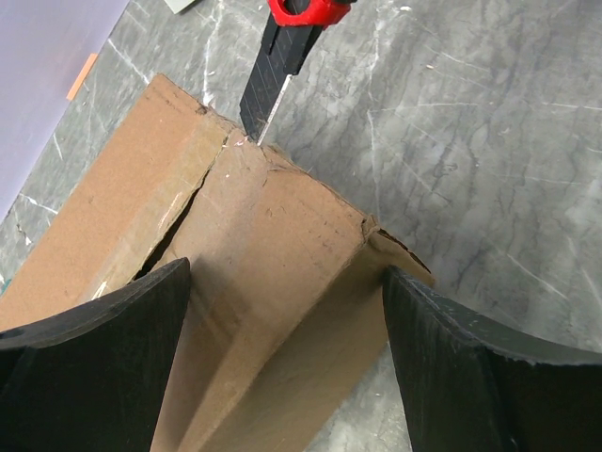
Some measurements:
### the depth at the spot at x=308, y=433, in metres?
It's roughly 0.192m from the lens.

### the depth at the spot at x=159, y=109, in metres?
It's roughly 0.189m from the lens.

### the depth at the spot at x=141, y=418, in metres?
It's roughly 0.106m from the lens.

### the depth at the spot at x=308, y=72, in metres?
It's roughly 0.291m from the lens.

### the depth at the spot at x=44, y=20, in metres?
It's roughly 0.476m from the lens.

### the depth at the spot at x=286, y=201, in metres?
It's roughly 0.135m from the lens.

